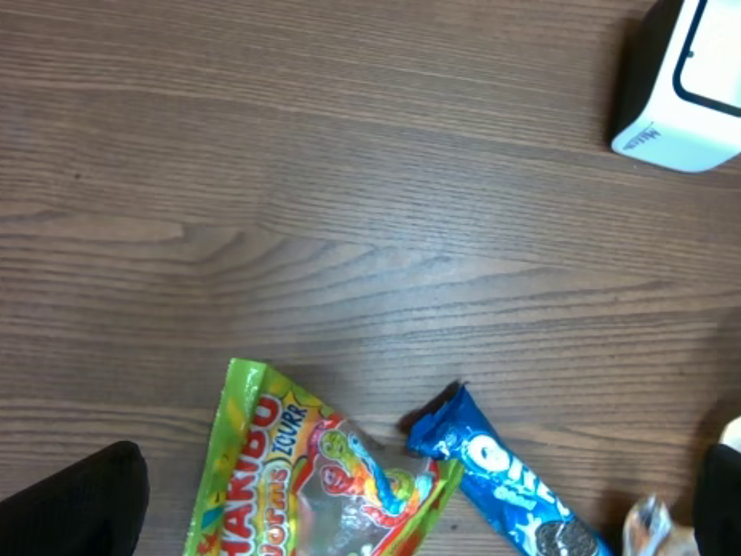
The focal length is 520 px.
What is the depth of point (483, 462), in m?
0.35
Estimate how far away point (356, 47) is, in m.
0.38
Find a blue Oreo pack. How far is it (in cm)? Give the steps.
Pixel: (526, 512)
Opposite edges: (487, 520), (536, 476)
Apparent size = √((536 - 487)² + (520 - 476)²) = 66 px
Physical size ≈ 4.6 cm
Distance = focal length × physical size / apparent size = 520 × 4.6 / 66 = 36.2 cm
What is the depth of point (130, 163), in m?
0.34
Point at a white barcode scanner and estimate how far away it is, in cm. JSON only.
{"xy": [709, 45], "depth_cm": 34.4}
